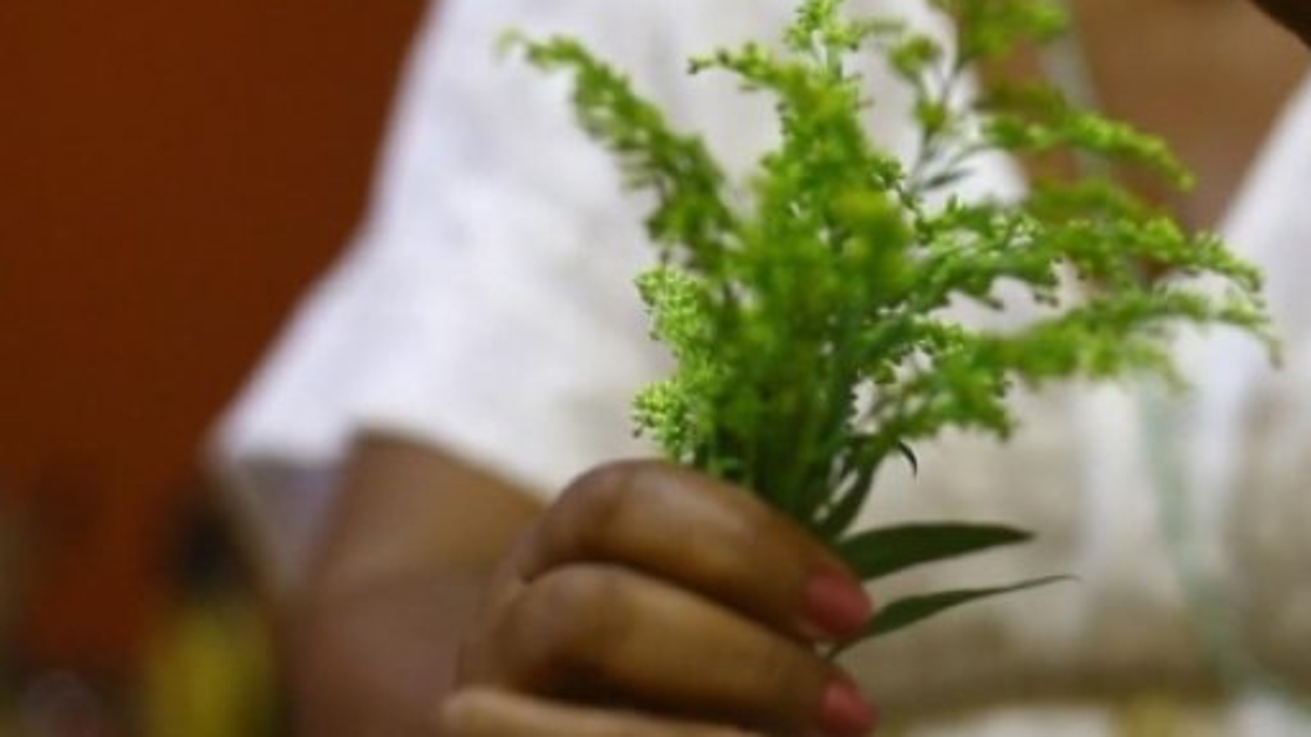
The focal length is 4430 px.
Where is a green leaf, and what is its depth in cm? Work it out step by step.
Position in the image: (933, 607)
Endpoints: (828, 653), (1071, 577)
Apparent size = √((1071 - 828)² + (653 - 577)²) = 255 px
Physical size ≈ 5.1 cm
Depth = focal length · physical size / apparent size = 4430 · 5.1 / 255 = 88.6 cm
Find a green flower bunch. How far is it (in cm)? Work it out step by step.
Position in the image: (894, 254)
Endpoints: (654, 326), (1186, 172)
Apparent size = √((1186 - 654)² + (326 - 172)²) = 554 px
Physical size ≈ 10.4 cm
Depth = focal length · physical size / apparent size = 4430 · 10.4 / 554 = 83.2 cm
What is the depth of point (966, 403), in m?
0.824
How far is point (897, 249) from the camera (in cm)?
79.4
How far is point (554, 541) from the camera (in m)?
0.831
